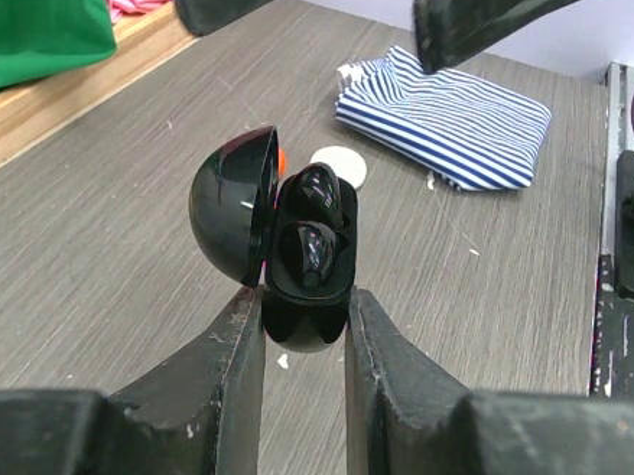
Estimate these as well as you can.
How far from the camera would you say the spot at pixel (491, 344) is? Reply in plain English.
Roughly 39.2 centimetres.

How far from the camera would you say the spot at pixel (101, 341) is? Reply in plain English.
Roughly 35.8 centimetres.

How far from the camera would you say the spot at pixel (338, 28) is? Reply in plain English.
Roughly 70.3 centimetres.

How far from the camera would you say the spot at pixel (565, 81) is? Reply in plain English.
Roughly 67.3 centimetres.

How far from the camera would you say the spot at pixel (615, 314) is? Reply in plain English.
Roughly 42.3 centimetres.

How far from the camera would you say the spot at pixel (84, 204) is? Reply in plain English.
Roughly 44.2 centimetres.

